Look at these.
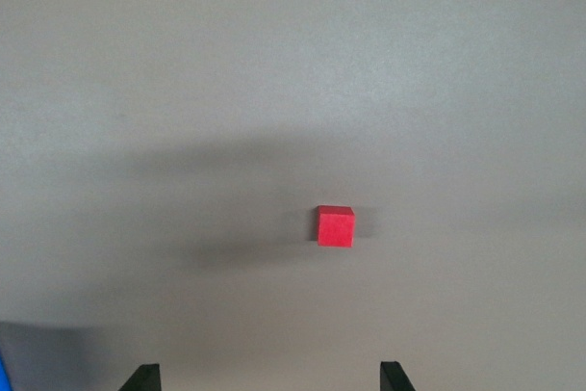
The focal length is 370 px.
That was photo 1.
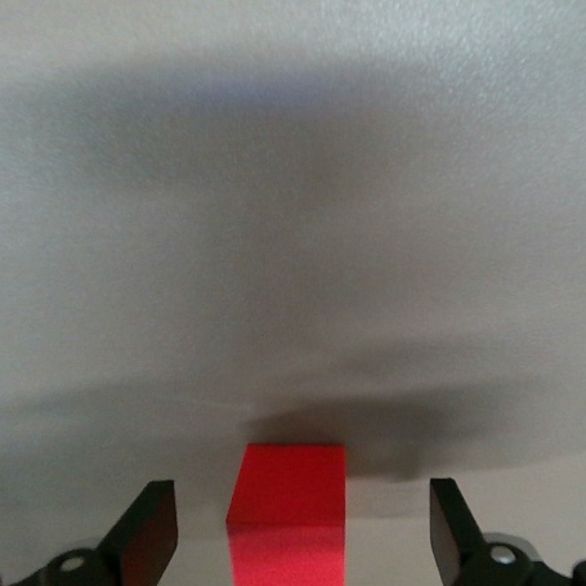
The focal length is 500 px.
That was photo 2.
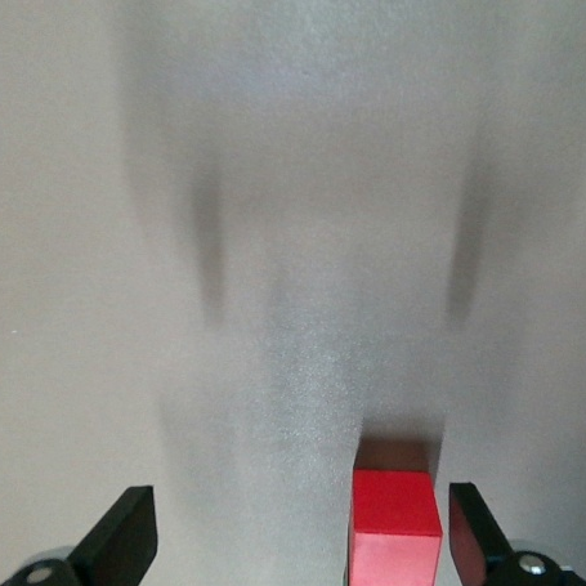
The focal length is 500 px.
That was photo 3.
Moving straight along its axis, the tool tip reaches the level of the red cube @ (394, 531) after 3 centimeters.
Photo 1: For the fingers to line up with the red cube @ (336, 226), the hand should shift 5 centimeters to the right.
